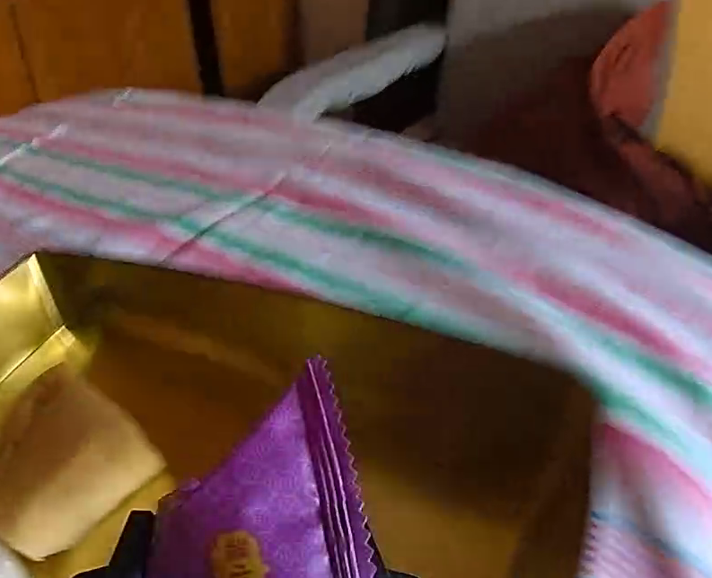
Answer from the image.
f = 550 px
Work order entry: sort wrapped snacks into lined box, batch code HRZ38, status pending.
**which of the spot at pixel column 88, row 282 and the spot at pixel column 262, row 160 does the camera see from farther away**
the spot at pixel column 262, row 160

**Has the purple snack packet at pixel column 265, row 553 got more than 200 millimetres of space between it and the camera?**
nope

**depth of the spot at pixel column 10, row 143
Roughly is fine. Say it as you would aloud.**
five hundred twenty-four millimetres

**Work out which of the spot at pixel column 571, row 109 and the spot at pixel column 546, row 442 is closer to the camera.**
the spot at pixel column 546, row 442

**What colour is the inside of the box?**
Shiny gold

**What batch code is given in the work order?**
HRZ38

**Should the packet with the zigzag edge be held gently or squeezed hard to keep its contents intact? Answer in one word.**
Gently

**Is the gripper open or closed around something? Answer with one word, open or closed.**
Closed

